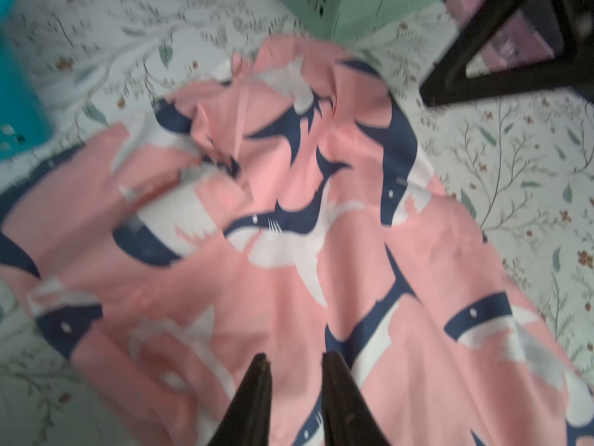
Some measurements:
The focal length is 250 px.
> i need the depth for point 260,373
Around 81 mm.
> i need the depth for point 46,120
Around 189 mm.
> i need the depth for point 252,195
Around 186 mm.
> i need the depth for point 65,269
Around 159 mm.
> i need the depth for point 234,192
Around 183 mm.
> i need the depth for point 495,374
Around 167 mm.
